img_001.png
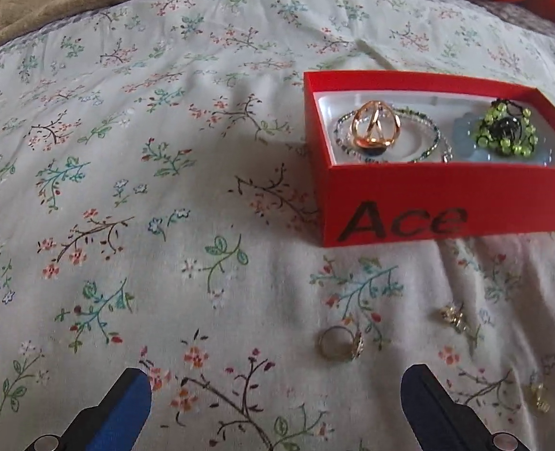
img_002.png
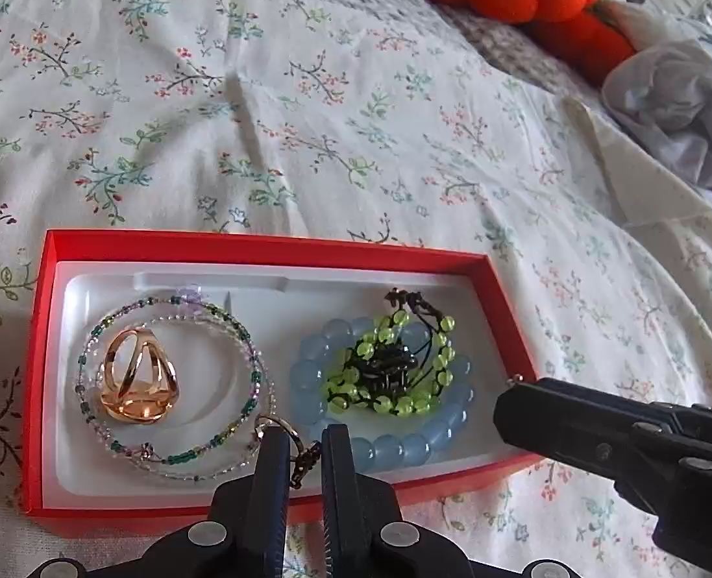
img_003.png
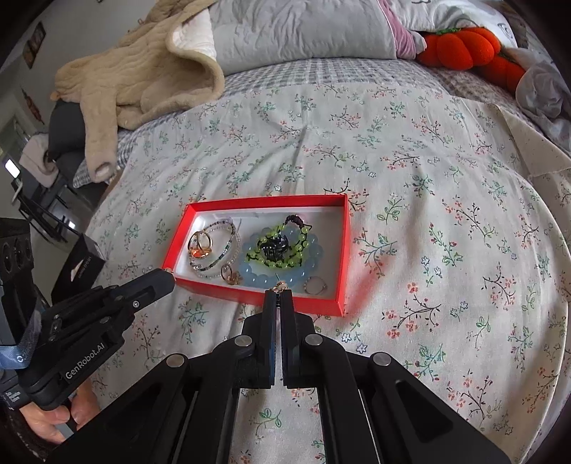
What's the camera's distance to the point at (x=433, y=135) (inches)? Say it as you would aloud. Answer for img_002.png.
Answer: Seventeen inches
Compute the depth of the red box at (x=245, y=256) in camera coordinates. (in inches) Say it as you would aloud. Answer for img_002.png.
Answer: Seven inches
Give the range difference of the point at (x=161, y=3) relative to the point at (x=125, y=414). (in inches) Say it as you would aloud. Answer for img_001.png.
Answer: Twelve inches
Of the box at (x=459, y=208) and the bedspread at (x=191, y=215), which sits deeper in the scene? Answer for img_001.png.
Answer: The bedspread
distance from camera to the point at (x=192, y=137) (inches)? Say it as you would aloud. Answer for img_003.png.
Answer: Nineteen inches
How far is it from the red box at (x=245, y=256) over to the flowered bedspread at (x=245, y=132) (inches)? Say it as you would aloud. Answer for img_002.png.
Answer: Six inches
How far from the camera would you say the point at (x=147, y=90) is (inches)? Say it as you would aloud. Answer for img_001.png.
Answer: Twelve inches
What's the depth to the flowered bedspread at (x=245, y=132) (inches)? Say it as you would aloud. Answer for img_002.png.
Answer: Eleven inches
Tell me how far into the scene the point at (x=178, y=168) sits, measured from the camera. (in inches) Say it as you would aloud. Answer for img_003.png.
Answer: Sixteen inches
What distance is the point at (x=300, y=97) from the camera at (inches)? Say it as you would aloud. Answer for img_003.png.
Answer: Fifteen inches
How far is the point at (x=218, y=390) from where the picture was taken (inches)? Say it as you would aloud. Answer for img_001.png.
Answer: Five inches
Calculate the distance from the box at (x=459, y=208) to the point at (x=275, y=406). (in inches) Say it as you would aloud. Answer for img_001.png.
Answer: Five inches
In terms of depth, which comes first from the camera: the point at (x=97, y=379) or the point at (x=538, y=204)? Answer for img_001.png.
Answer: The point at (x=97, y=379)
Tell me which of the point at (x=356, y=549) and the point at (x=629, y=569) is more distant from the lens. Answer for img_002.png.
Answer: The point at (x=629, y=569)
